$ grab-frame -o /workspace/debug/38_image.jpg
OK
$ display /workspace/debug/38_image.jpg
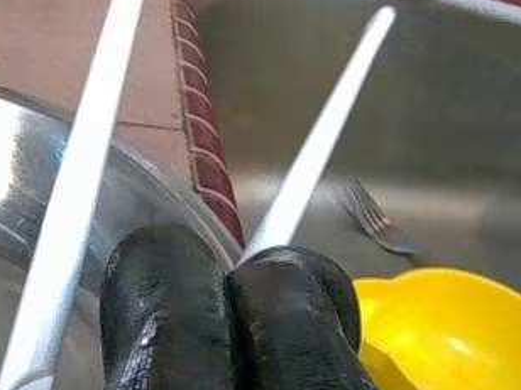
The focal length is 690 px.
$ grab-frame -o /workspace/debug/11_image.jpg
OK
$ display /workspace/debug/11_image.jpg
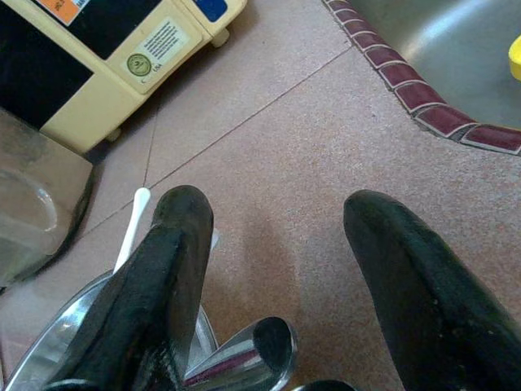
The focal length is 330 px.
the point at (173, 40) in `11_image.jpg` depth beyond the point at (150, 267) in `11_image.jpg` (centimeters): 19
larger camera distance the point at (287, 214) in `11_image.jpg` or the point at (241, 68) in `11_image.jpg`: point at (241, 68) in `11_image.jpg`
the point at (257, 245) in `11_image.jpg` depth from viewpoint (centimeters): 15
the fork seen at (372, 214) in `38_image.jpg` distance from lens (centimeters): 45
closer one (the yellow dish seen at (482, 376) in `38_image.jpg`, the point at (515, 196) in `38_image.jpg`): yellow dish seen at (482, 376) in `38_image.jpg`
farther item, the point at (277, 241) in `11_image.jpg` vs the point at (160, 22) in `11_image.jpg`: point at (160, 22) in `11_image.jpg`
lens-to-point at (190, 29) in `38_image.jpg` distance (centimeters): 28
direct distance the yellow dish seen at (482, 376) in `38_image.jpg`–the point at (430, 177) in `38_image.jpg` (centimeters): 16
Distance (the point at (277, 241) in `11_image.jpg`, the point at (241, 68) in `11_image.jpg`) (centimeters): 16
